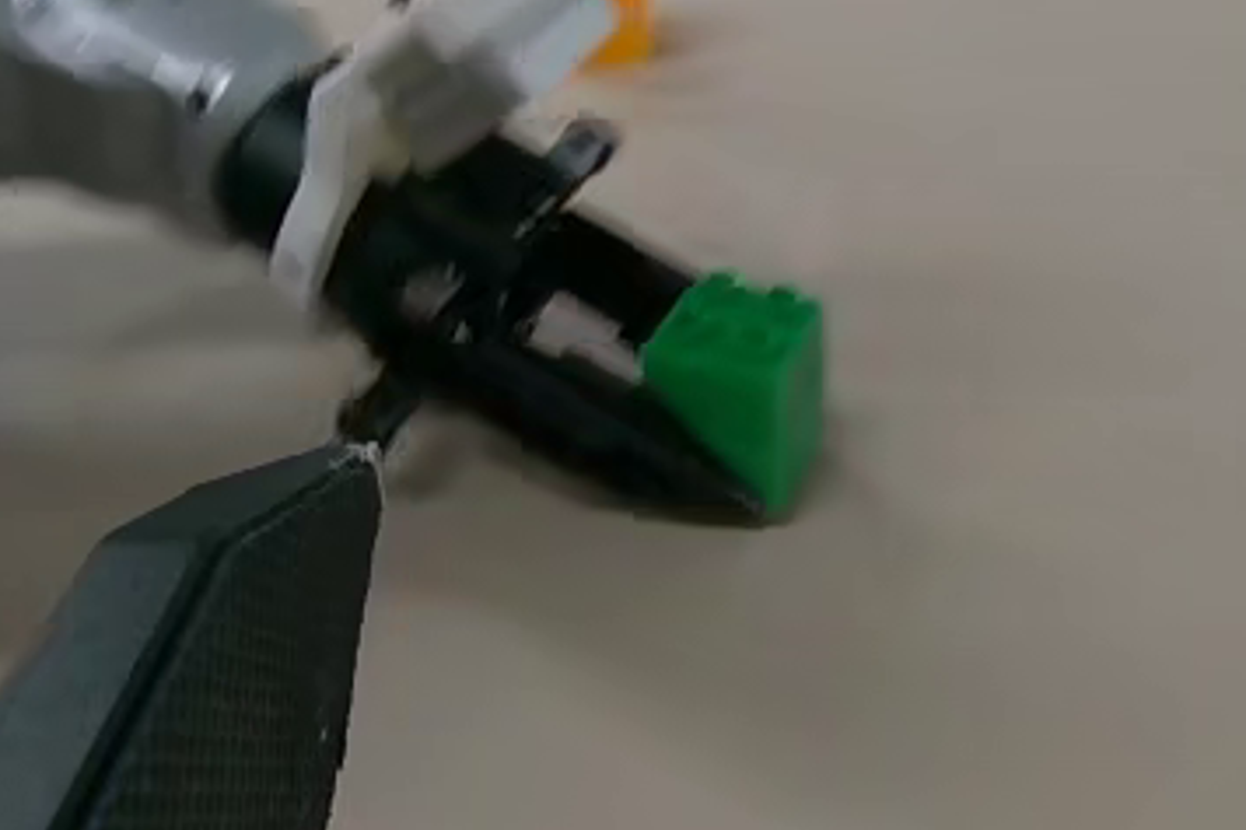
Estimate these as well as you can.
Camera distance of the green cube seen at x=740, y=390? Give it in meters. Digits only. 0.298
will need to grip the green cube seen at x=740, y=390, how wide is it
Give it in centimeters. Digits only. 4.6
